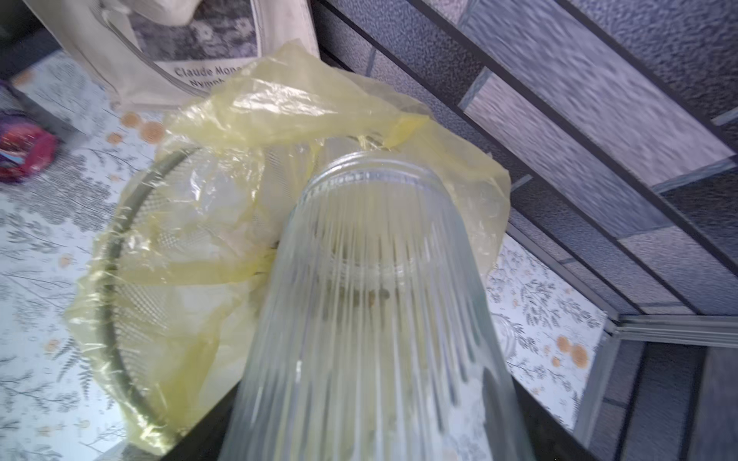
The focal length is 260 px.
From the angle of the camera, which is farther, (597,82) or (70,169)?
(70,169)

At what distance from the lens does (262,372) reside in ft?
0.203

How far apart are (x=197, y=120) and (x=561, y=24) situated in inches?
15.70

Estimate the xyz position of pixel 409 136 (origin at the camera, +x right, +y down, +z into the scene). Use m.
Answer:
(0.022, -0.054, 0.156)

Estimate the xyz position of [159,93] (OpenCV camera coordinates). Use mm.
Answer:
(-367, -223, 443)

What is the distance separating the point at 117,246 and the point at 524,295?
602 millimetres

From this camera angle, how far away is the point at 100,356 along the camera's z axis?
144 millimetres

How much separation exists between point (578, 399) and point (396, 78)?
670 millimetres

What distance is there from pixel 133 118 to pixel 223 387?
18.90 inches

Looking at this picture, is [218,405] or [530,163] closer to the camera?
[218,405]

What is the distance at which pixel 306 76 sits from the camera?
0.503 ft

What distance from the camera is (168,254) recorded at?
18.6 cm

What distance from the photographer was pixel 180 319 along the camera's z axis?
191mm

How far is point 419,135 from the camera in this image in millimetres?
161

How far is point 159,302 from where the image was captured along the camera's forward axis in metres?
0.180

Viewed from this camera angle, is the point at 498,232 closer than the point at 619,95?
Yes

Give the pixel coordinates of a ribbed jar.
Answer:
[379,299]

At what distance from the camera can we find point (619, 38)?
286mm
